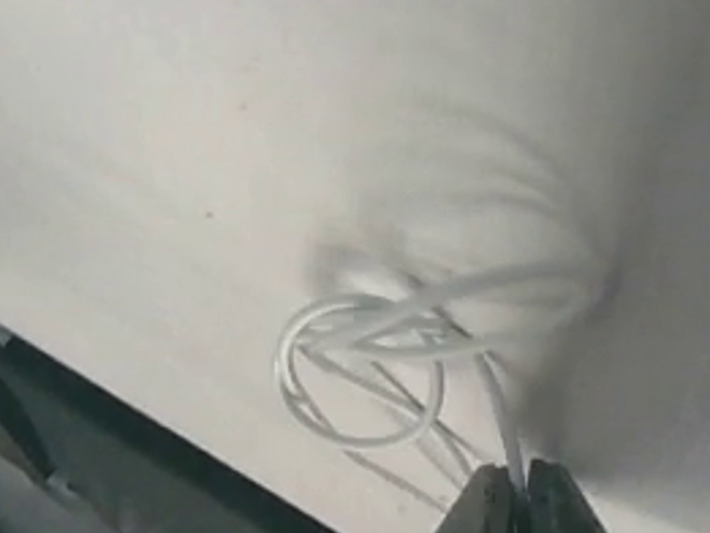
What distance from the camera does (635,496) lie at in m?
0.140

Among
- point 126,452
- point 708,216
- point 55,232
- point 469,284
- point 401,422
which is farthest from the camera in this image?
point 126,452

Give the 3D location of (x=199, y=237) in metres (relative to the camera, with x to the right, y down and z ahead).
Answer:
(-0.022, -0.004, 0.164)

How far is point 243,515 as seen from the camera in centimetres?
28.8

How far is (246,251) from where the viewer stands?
0.158 m

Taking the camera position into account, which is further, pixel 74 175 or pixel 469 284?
pixel 74 175

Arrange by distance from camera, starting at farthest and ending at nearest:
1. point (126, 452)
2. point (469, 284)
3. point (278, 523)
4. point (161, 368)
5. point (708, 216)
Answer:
point (126, 452)
point (278, 523)
point (161, 368)
point (469, 284)
point (708, 216)

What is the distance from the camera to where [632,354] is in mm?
114

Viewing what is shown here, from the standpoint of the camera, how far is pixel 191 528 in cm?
33.6

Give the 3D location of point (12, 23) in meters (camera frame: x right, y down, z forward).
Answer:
(-0.043, -0.031, 0.147)

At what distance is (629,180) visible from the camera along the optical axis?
9.4 cm

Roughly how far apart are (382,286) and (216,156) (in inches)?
1.04

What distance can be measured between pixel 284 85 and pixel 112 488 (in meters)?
0.264

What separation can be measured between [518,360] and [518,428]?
0.019 meters

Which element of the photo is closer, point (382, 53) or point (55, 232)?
point (382, 53)

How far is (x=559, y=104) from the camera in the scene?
92 mm

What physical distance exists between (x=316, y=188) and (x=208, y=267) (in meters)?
0.045

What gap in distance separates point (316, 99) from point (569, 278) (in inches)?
1.29

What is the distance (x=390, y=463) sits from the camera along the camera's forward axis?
192mm

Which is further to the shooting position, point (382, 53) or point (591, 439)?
point (591, 439)

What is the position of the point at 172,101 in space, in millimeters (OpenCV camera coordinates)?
(-22, -20, 136)

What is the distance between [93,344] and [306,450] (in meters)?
0.060

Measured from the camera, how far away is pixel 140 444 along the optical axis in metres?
0.299
